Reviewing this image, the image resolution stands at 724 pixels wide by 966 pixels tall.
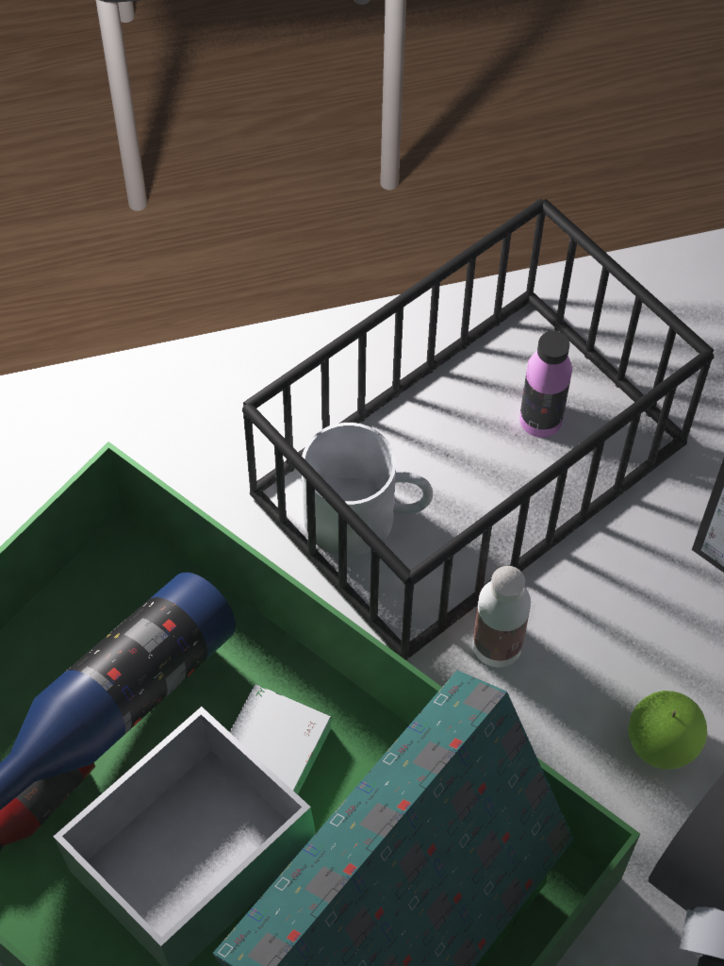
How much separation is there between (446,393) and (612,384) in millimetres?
171

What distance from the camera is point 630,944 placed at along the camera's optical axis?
1608 millimetres

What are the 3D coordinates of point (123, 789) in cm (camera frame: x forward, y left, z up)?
(157.7, 20.4, -26.1)

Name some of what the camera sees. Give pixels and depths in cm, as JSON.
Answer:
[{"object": "bottle", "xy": [546, 386], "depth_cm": 178.2}, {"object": "mug", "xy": [355, 478], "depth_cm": 183.3}]

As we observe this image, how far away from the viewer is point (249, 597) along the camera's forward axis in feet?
5.74

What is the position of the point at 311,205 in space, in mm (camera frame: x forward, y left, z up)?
(2774, 76, 416)

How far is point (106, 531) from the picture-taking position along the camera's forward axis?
70.98 inches

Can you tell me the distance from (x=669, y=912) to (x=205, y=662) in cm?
47.9

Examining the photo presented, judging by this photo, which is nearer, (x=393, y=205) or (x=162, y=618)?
(x=162, y=618)

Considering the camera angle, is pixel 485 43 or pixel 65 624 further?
pixel 485 43

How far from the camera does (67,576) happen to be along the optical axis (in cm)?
177.8

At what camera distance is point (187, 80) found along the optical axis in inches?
113.93

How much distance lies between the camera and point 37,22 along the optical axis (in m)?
2.95

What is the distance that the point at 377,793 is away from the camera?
4.653 ft

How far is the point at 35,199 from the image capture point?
2775mm

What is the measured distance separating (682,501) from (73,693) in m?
0.64

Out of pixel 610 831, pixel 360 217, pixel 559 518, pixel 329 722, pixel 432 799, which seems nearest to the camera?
pixel 432 799

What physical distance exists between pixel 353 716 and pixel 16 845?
32.5cm
